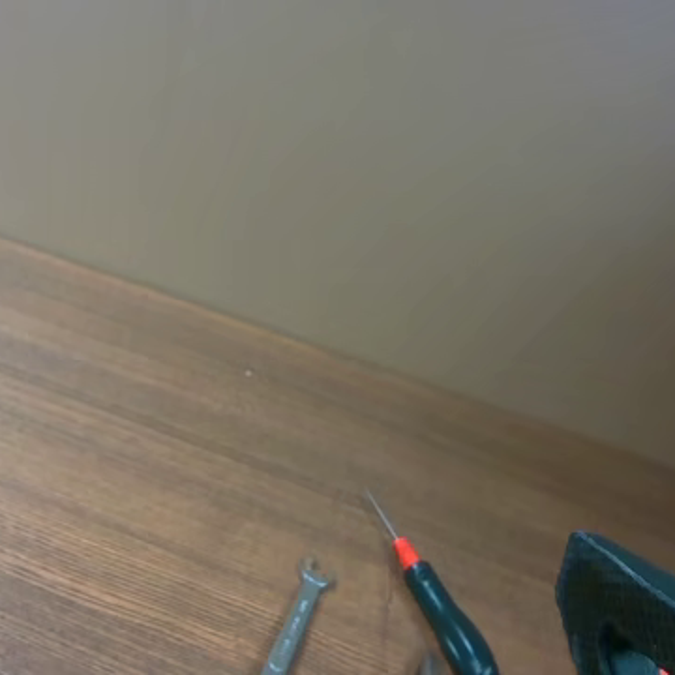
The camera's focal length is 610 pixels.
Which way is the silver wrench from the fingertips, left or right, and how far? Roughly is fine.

right 3 cm

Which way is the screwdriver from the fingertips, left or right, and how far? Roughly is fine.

right 10 cm

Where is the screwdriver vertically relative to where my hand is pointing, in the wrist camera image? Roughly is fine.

down 21 cm

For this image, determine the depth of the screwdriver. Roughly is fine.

~32 cm

